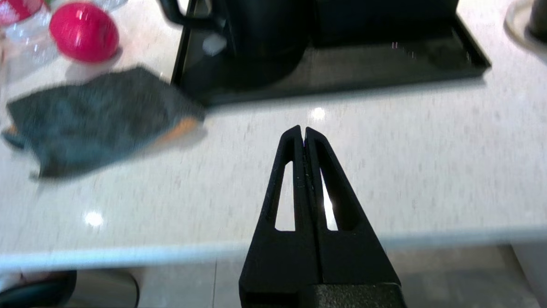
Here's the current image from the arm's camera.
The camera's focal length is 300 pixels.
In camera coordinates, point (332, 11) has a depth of 36.5 centimetres.
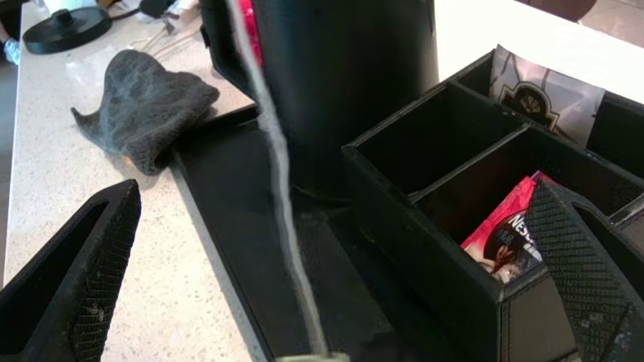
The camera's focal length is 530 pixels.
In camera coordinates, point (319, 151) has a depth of 37.7 centimetres.
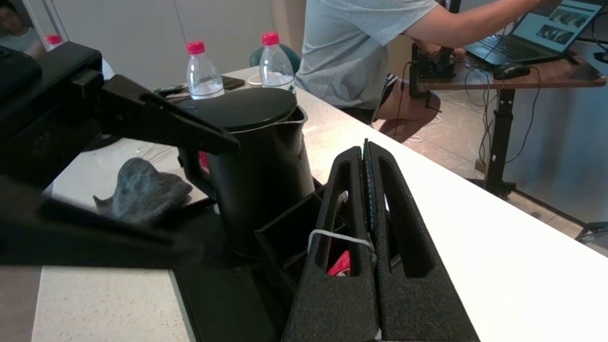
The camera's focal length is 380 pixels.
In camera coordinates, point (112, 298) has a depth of 47.9 centimetres.
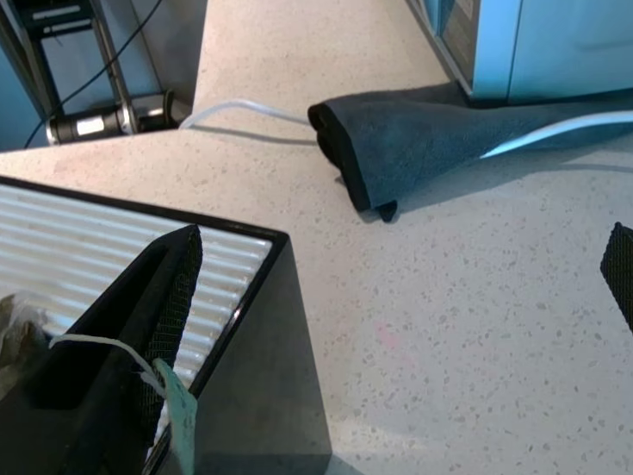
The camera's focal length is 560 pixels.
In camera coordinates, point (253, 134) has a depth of 47.3 centimetres.
